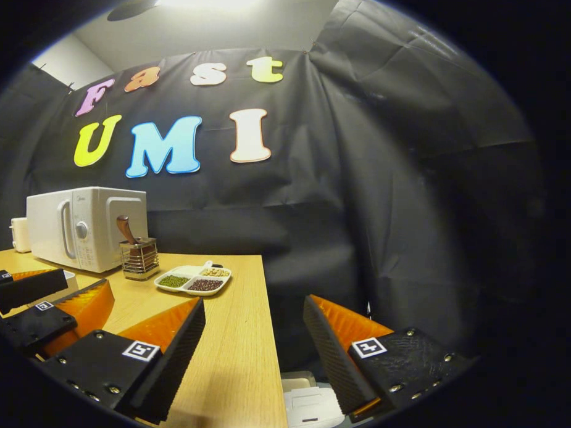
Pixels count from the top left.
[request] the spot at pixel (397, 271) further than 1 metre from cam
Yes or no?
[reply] no
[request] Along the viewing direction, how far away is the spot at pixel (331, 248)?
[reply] 0.702 metres
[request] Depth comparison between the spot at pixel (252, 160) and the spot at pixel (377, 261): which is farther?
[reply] the spot at pixel (252, 160)
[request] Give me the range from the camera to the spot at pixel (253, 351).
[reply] 0.182 metres
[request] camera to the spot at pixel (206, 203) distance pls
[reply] 0.709 metres
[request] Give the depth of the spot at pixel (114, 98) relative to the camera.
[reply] 0.578 metres
